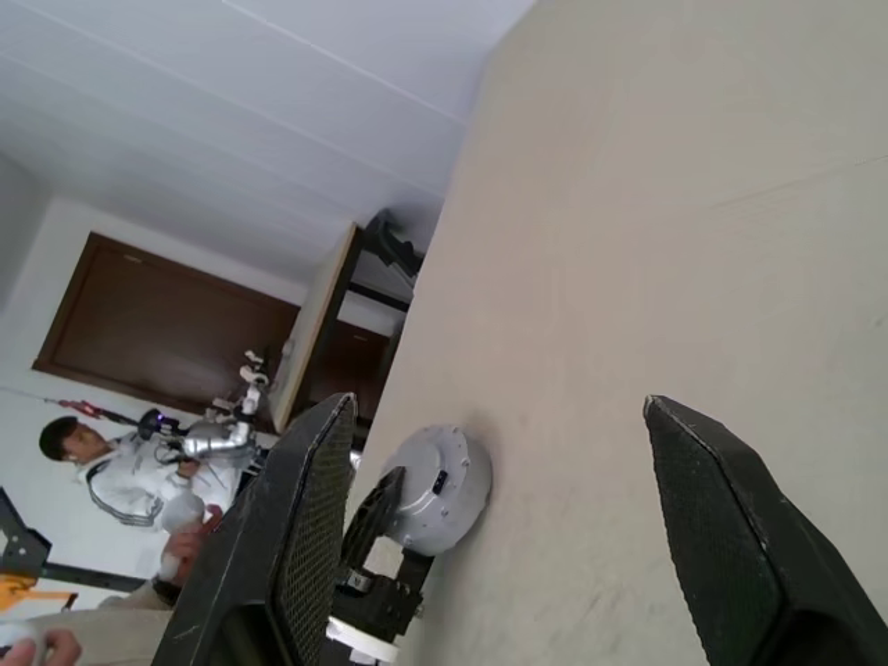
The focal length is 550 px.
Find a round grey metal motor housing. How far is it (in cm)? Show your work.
Pixel: (448, 479)
Endpoints: (393, 539), (471, 442)
Span in pixels = √((471 - 393)² + (539 - 442)²) = 124 px
Physical span ≈ 8.1 cm
Depth = focal length × physical span / span in pixels = 550 × 8.1 / 124 = 35.9 cm
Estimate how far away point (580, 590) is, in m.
0.255
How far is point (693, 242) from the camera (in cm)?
26.9
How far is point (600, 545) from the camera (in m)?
0.254
